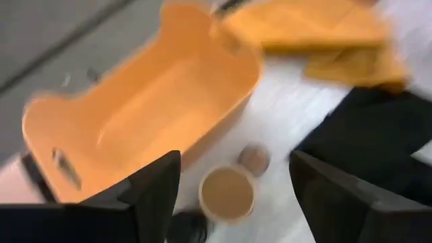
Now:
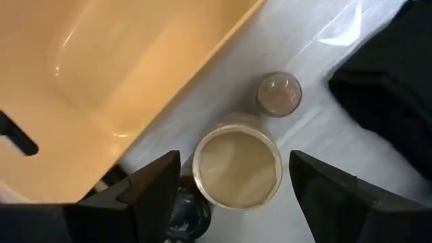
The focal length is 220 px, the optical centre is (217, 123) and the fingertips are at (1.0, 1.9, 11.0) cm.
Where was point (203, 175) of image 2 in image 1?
[204, 196]
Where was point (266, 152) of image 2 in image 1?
[247, 184]
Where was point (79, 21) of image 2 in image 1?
[124, 110]
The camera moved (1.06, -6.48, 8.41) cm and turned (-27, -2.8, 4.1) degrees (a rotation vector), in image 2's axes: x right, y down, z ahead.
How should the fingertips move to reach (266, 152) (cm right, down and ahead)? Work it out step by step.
In image 1: (247, 184)
Lens distortion: small
With the camera's turn undone = (247, 184) rotated by (27, 2.8, -4.1) degrees = (258, 76)
Disparity in y = 76 - 152 = -76 px
Pixels from centre = 76 - 123 = -47 px
Depth = (focal length * move down - pixels from centre * move ahead) / disparity = (220 * (-6.48) - (-47) * 8.41) / (-76) = (-1425.6 - (-395.27)) / (-76) = -1030.33 / (-76) = 13.6 cm
Right of the camera = (x - centre x) * depth / focal length = (266 - 217) * 13.6 / 220 = 3.0 cm
Down from the camera = (y - centre y) * depth / focal length = (152 - 123) * 13.6 / 220 = 1.8 cm
From the fingertips = (right, down, depth) - fingertips = (3.0, 1.8, 13.6) - (1.0, 1.9, 11.0) = (2.0, -0.1, 2.6) cm
Would the fingertips close on that exact spot? no
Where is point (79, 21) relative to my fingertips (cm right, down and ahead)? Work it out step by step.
In image 1: (124, 110)
Lens distortion: small
With the camera's turn undone = (124, 110) rotated by (27, 2.8, -4.1) degrees = (119, 4)
Disparity in x = 119 - 79 = 40 px
Pixels from centre = 119 - 217 = -98 px
Depth = (focal length * move right - pixels from centre * move ahead) / disparity = (220 * 1.06 - (-98) * 8.41) / 40 = (233.2 - (-824.18)) / 40 = 1057.38 / 40 = 26.4 cm
Right of the camera: about -16.7 cm
Down from the camera: about -12.4 cm
From the fingertips = (right, down, depth) - fingertips = (-16.7, -12.4, 26.4) - (1.0, 1.9, 11.0) = (-17.7, -14.3, 15.4) cm
Would the fingertips close on that exact spot? no
